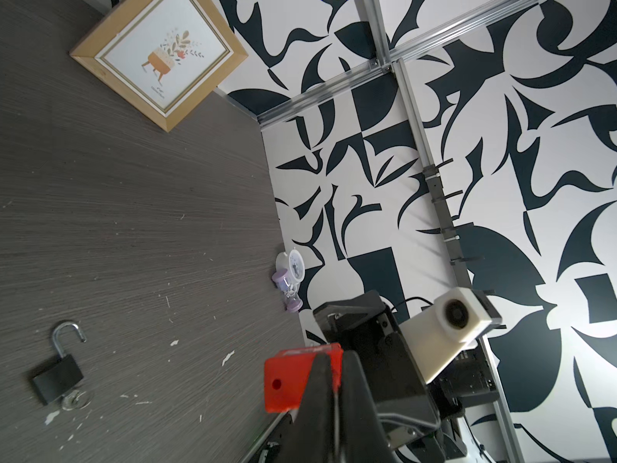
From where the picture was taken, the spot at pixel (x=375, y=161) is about 72.3 cm away.
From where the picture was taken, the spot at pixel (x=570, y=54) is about 53.4 cm away.
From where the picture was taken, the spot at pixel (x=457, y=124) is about 63.3 cm away.
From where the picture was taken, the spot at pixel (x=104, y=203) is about 36.9 cm away.
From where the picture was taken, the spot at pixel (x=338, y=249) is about 76.7 cm away.
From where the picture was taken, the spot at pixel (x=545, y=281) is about 55.5 cm away.
